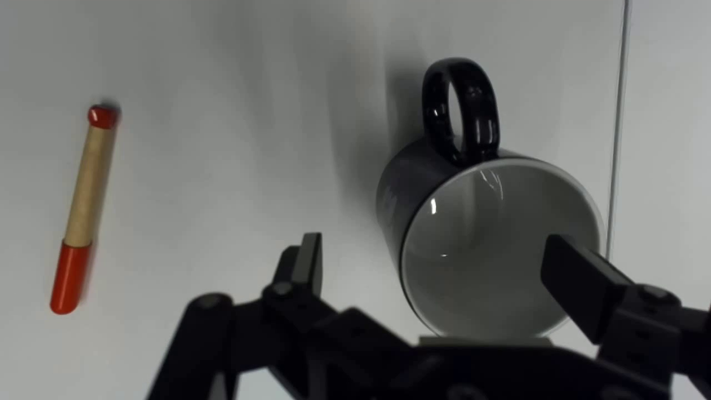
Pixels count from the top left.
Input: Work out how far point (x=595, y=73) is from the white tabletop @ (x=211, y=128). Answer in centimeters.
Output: 23.9
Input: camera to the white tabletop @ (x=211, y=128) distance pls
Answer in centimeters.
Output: 24.8
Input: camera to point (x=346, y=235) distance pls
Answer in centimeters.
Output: 27.0
